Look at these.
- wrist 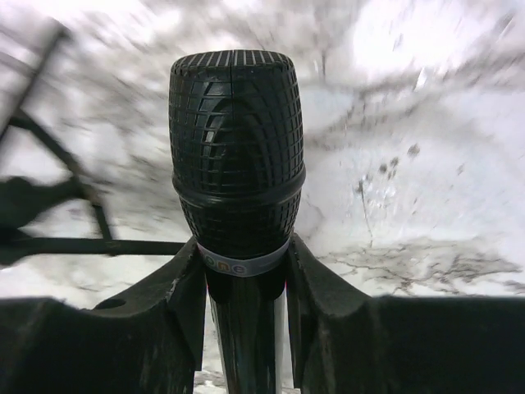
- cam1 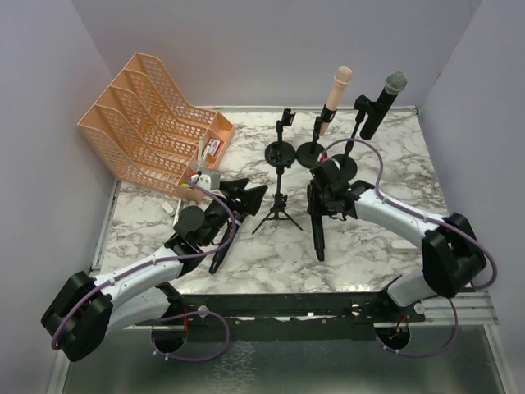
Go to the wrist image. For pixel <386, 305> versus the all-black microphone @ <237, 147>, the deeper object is the all-black microphone @ <237, 147>.
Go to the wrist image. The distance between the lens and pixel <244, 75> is 9 centimeters.
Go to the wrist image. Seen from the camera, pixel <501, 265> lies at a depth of 20 centimeters.
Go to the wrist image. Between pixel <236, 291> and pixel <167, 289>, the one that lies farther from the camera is pixel <236, 291>.
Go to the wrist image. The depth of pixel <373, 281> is 21 centimeters.
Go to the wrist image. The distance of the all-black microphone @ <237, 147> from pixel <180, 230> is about 14 centimeters.
